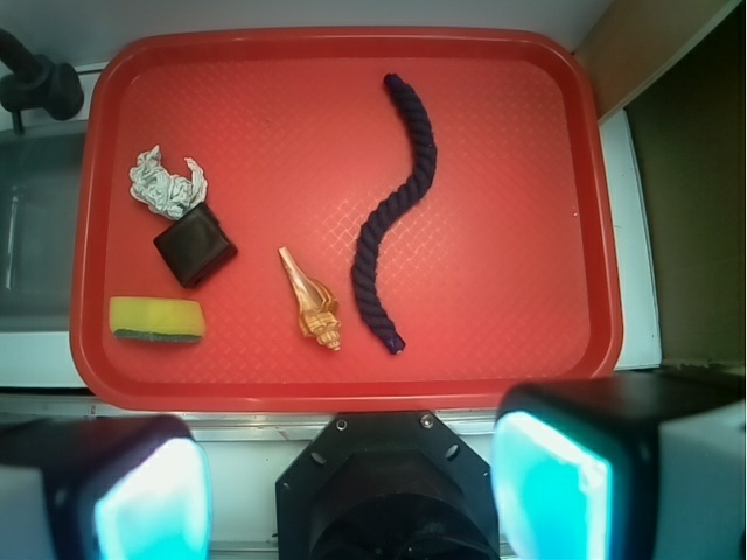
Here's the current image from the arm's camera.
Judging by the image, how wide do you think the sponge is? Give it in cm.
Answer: 2.9 centimeters.
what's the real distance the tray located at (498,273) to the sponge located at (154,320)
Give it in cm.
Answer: 24.7 centimeters.
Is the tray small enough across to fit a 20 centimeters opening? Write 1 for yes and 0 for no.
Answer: 0
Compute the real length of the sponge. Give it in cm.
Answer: 6.4 centimeters.
